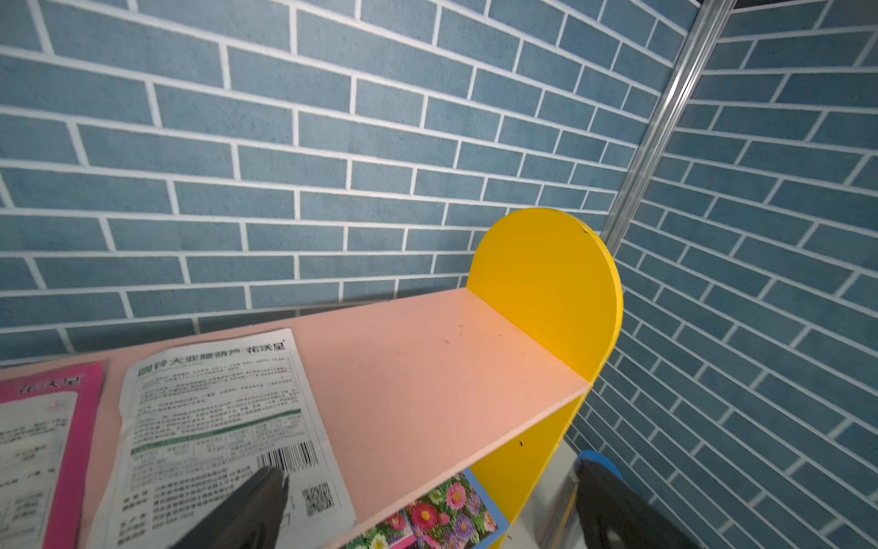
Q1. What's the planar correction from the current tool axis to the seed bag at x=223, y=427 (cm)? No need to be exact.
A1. The alignment correction needed for the seed bag at x=223, y=427 in the gripper's own frame is 13 centimeters to the left and 7 centimeters down.

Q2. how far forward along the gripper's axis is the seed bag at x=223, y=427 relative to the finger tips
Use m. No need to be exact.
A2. For the fingertips to be even with the seed bag at x=223, y=427, the arm must advance 0.08 meters.

